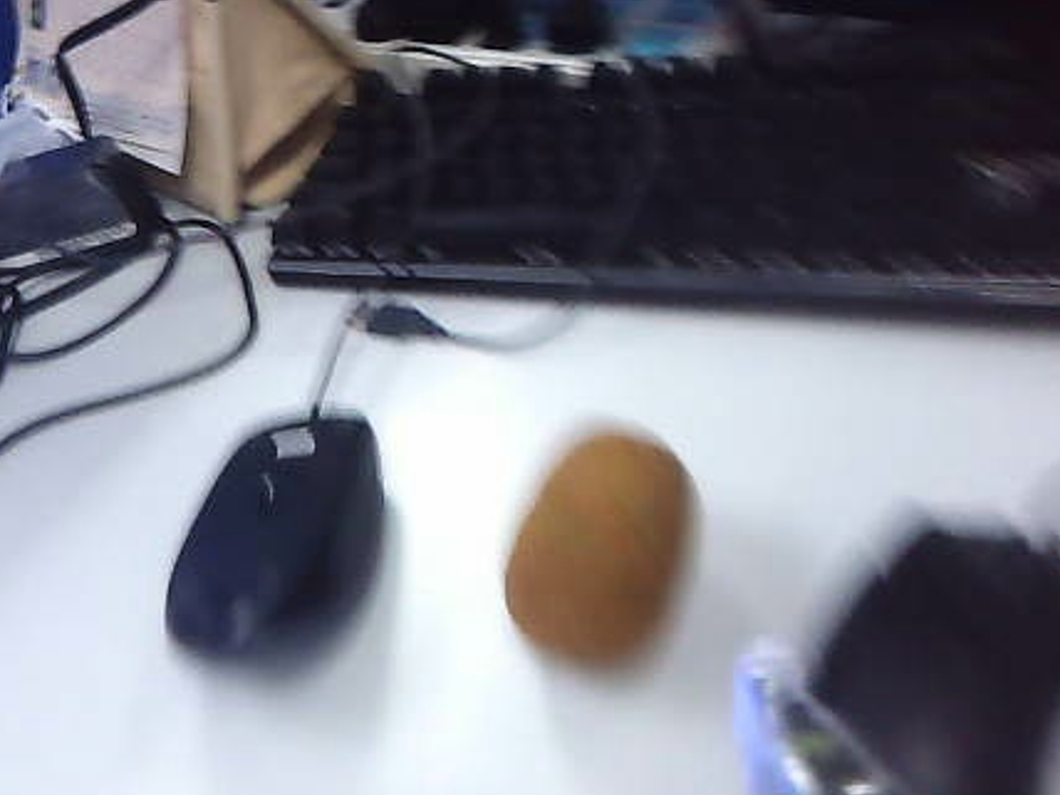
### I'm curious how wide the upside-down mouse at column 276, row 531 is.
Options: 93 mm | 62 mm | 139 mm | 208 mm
62 mm

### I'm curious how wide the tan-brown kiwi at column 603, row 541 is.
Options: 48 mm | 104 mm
48 mm

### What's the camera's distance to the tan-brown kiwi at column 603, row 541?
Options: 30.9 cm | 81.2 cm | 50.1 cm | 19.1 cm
30.9 cm

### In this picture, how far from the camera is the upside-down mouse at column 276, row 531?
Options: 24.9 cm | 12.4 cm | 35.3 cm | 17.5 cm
35.3 cm

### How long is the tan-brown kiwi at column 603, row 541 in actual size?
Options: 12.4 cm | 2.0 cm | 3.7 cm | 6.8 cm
6.8 cm

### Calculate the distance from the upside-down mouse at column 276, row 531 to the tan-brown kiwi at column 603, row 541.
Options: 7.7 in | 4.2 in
4.2 in

